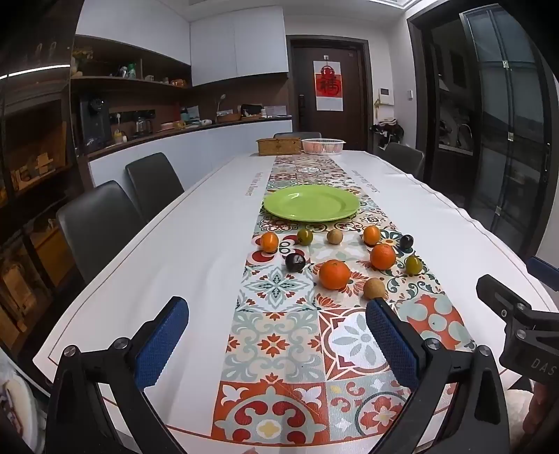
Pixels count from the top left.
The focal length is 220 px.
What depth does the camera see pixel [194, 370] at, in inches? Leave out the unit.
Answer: 7.0
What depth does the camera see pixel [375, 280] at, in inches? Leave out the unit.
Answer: 9.5
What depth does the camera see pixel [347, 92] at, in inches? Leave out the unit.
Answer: 83.1
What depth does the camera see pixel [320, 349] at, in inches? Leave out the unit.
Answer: 7.7
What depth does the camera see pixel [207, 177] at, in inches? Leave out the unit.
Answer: 33.8
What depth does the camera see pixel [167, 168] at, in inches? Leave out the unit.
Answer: 46.8
